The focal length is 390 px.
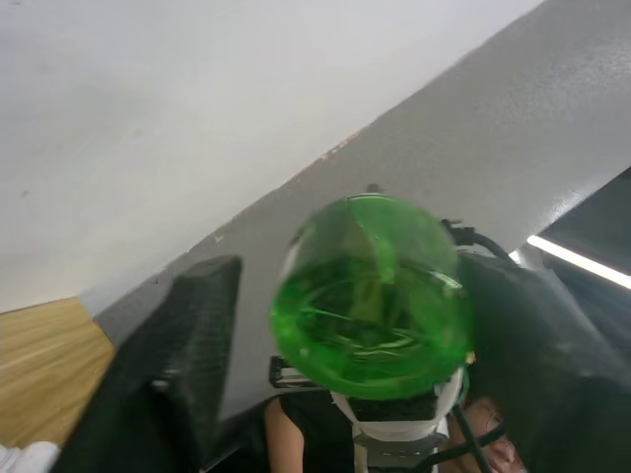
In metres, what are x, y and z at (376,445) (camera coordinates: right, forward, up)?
(0.036, 0.225, -0.123)

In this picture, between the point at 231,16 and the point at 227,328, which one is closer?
the point at 227,328

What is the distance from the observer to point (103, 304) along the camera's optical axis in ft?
2.223

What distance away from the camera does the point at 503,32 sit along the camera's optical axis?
65.5 cm

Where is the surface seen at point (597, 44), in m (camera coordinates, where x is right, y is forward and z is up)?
(0.491, 0.671, 0.327)

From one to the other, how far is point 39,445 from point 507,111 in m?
0.779

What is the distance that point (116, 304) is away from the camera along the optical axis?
2.419 ft

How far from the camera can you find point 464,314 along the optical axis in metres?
0.083

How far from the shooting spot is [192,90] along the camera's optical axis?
0.257 meters

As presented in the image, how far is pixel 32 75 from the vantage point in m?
0.166

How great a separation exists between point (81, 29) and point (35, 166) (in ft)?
0.315

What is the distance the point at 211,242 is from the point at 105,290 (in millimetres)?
188

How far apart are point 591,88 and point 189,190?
71.2 centimetres

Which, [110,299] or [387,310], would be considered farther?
[110,299]

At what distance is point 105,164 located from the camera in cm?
26.6

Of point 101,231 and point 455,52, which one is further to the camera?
point 455,52

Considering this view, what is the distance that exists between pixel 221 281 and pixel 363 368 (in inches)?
1.45

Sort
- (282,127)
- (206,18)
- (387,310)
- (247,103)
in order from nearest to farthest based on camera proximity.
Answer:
(387,310)
(206,18)
(247,103)
(282,127)

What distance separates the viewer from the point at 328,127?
59.3 centimetres

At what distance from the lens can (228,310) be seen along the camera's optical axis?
3.31 inches

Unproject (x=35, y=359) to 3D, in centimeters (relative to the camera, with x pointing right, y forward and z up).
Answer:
(-28.7, 40.1, -12.9)

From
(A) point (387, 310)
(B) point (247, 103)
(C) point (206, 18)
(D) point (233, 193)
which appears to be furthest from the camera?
(D) point (233, 193)

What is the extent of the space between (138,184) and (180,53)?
14.8cm
